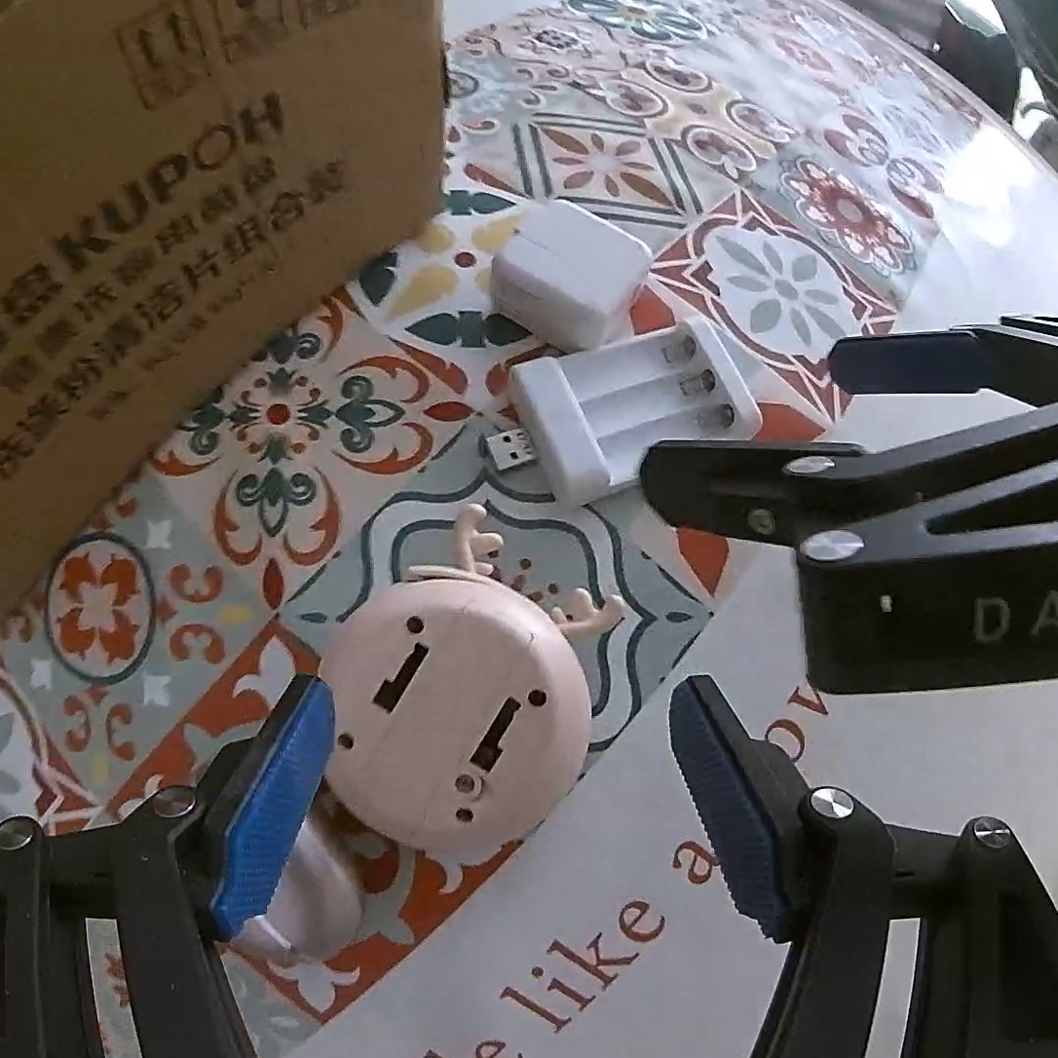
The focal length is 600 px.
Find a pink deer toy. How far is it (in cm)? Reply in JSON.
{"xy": [455, 728], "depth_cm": 13.3}
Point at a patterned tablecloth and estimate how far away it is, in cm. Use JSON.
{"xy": [782, 287], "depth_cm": 22.0}
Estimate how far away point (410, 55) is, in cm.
12.9
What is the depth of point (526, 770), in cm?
13.2
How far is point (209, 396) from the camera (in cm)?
19.0
